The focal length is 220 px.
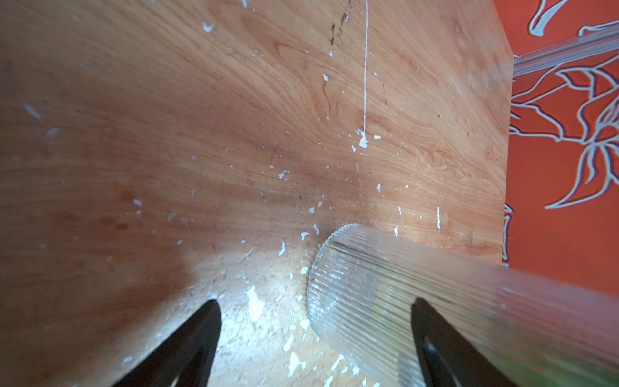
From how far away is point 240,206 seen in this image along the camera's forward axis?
122mm

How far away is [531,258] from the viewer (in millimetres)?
537

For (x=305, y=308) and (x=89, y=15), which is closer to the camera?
(x=89, y=15)

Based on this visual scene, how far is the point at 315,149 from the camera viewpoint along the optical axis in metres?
0.154

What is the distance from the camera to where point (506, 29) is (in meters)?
0.503

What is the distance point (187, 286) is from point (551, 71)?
86.7 cm

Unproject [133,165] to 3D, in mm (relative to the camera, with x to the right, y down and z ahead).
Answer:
(-77, -8, 92)

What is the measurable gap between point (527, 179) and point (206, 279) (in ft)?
2.488

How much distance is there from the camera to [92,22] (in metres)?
0.084

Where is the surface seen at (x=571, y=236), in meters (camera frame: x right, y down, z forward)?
(0.583, 0.108, 0.492)

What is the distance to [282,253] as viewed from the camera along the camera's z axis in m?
0.139

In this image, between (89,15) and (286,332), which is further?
(286,332)

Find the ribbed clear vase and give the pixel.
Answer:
(362, 295)

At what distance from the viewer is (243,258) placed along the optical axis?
0.123m

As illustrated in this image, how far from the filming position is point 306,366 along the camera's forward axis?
15.3 centimetres

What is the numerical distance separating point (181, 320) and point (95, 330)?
0.030 m

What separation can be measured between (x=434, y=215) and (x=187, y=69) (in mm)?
289

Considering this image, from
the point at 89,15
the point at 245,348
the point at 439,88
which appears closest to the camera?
the point at 89,15
